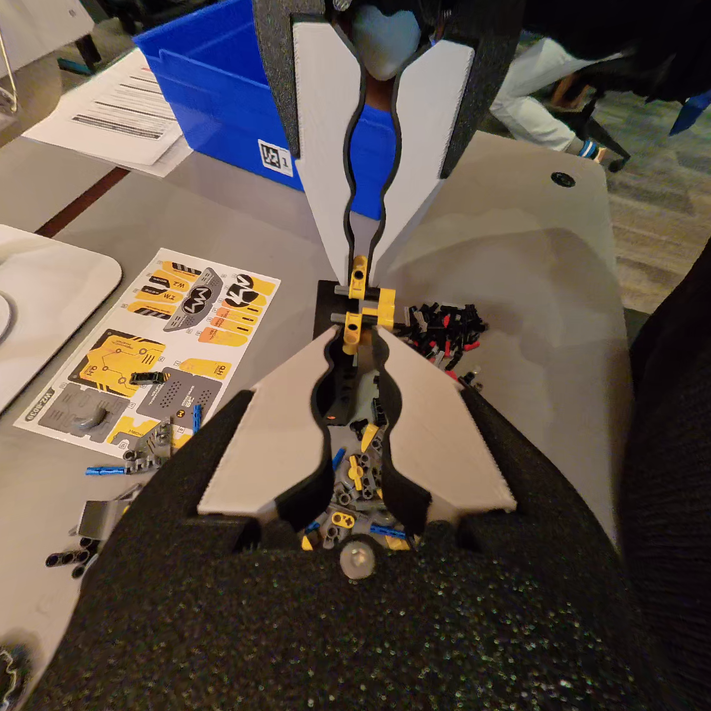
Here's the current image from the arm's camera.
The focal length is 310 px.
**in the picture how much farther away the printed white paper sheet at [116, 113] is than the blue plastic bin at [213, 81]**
~0.119 meters

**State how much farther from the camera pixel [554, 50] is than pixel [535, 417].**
~0.982 meters

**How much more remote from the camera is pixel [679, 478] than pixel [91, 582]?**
~0.122 meters

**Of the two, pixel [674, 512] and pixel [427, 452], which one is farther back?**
Pixel [674, 512]

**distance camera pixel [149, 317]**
~0.282 meters

